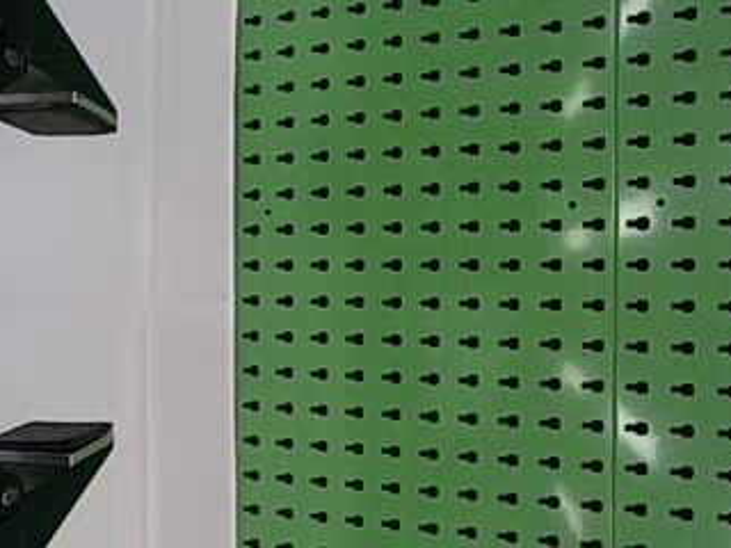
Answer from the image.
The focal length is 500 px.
Quick one: depth of point (670,480), in cm? Tell me briefly.
=> From the viewpoint of this photo, point (670,480) is 60.2 cm away.
What's the distance to point (151,62) from the camera position, in cm? Tell me briefly.
=> Point (151,62) appears at a camera distance of 50.7 cm.
I need to know which of point (177,74) and point (428,329) is farther from the camera. Tell me briefly.
=> Of the two, point (177,74) and point (428,329), the farther is point (428,329).
Say how far point (510,23) is from point (151,62). Use cm. Tell me briefly.
=> The actual distance between point (510,23) and point (151,62) is close to 44.0 cm.
distance from point (177,74) to point (348,293), in cm? Tell me briefly.
=> The distance from point (177,74) to point (348,293) is 34.1 cm.
In this picture, how far from the camera is point (348,293), in cm? Tell me briefly.
=> Along the camera's viewing axis, point (348,293) is 66.9 cm out.
Depth to point (254,439), please. Use cm. Tell me briefly.
=> From the lens, point (254,439) is about 69.3 cm away.
How far away from the viewer does point (510,23) sit, in cm? Tell me briefly.
=> Measured from the camera, point (510,23) is 63.8 cm away.
